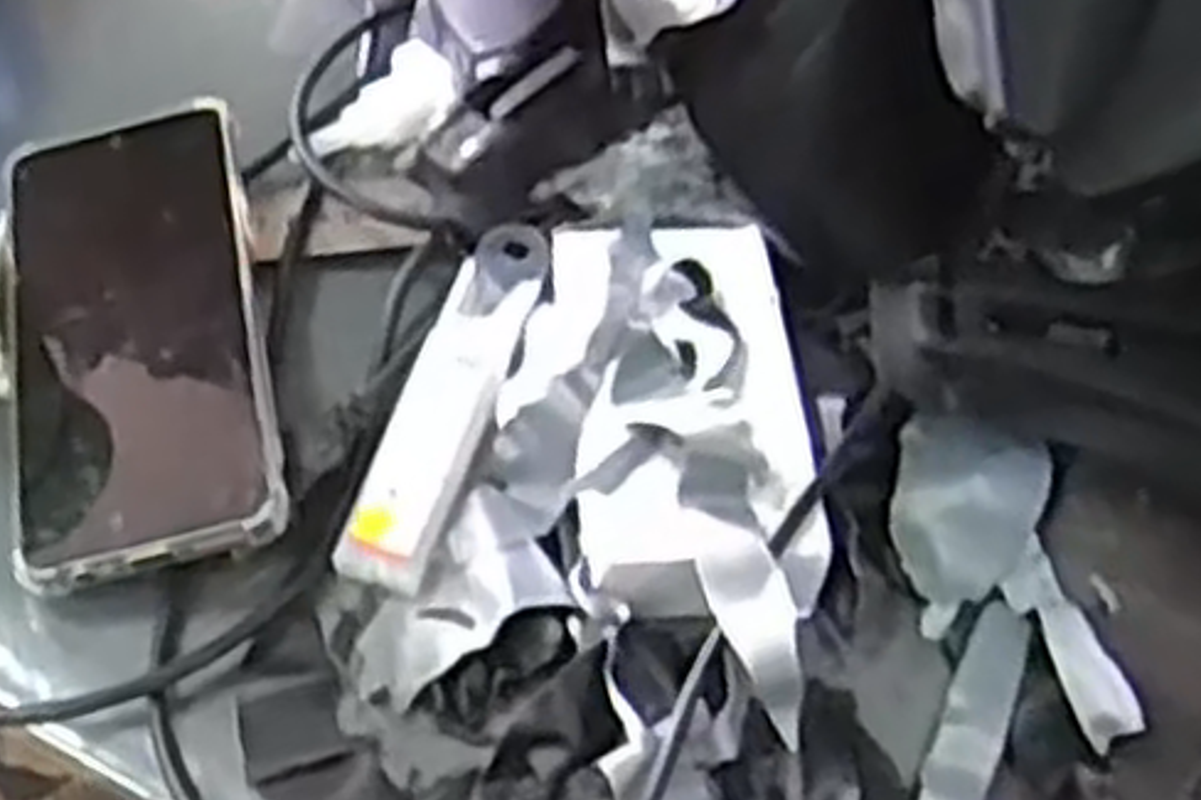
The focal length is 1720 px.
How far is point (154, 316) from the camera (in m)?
0.504
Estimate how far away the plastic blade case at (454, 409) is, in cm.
50.6
